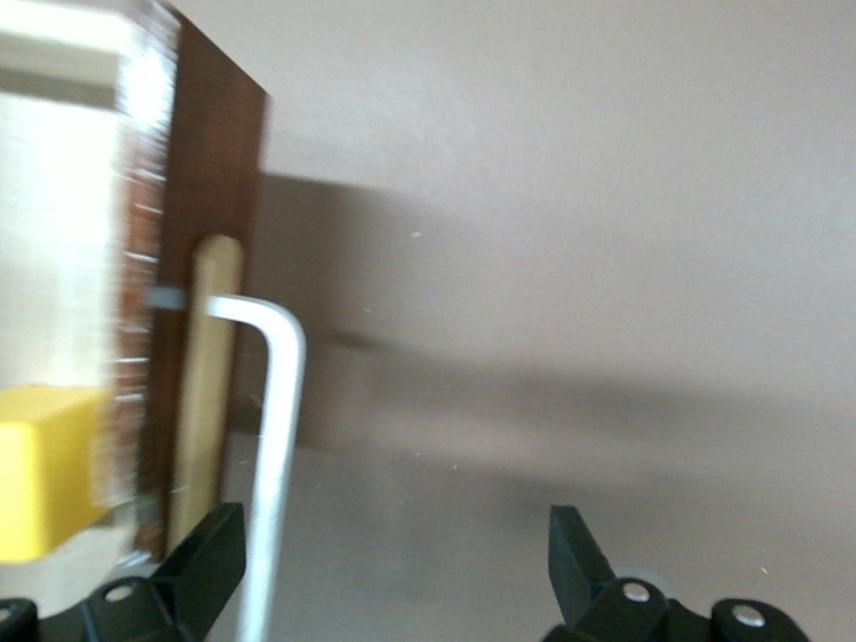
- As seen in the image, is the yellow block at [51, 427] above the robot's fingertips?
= yes
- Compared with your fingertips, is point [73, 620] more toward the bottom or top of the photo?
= bottom
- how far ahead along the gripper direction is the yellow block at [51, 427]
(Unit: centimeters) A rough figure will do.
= 2
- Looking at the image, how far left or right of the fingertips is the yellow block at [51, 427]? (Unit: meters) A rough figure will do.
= 0.12 left
